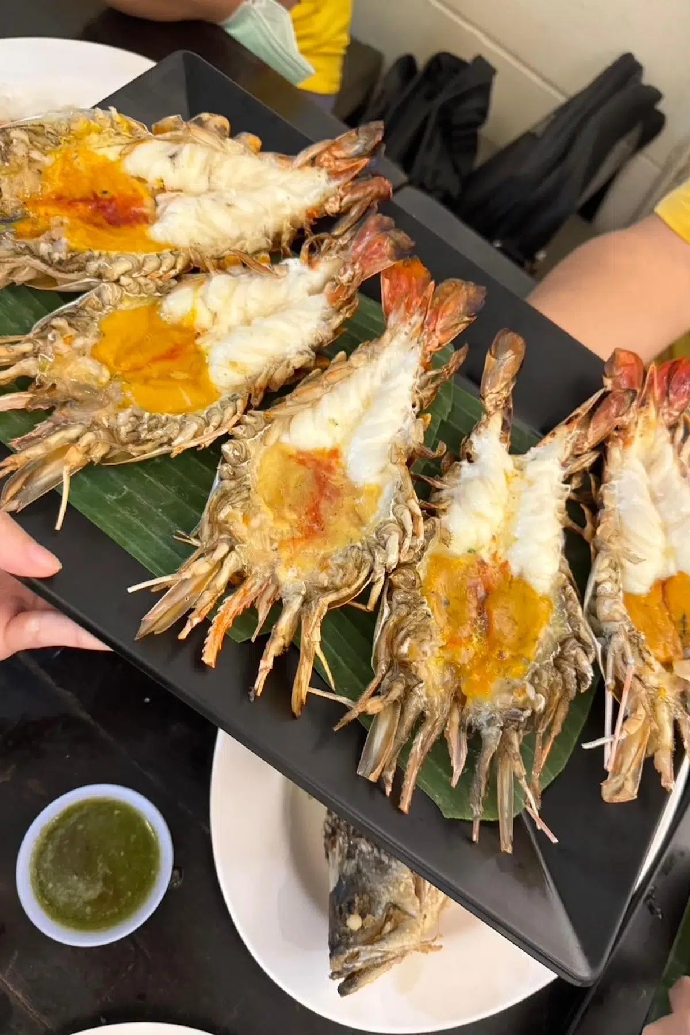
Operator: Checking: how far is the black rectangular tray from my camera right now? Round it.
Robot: approx. 0.37 m
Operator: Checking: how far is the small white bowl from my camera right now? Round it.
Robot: approx. 0.42 m
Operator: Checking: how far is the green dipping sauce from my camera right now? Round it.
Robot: approx. 0.42 m
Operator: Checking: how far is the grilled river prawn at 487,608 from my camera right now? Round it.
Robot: approx. 0.40 m
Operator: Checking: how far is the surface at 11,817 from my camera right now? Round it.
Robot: approx. 0.43 m
